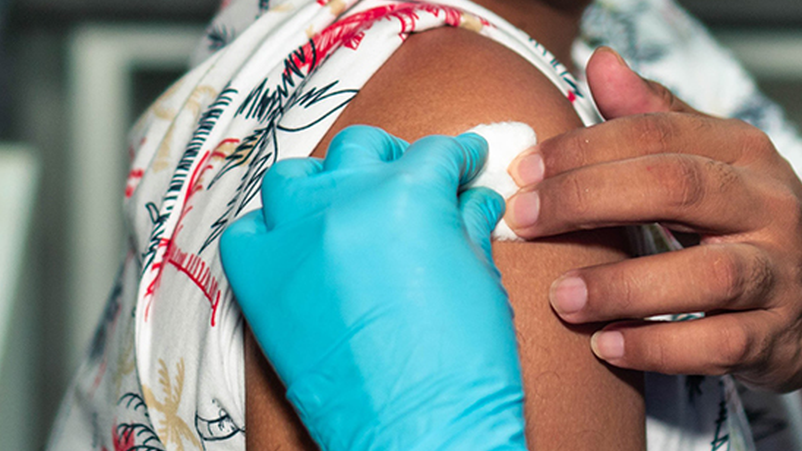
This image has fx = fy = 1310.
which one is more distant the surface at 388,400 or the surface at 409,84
The surface at 409,84 is the more distant one.
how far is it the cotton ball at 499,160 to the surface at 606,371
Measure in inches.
Roughly 3.0 in in a straight line.
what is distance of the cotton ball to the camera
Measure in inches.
Around 16.5 in.
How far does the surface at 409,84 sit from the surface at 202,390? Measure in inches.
Somewhere around 4.7 in.
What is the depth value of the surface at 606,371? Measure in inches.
Close to 16.6 in.
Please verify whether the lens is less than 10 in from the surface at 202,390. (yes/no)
no
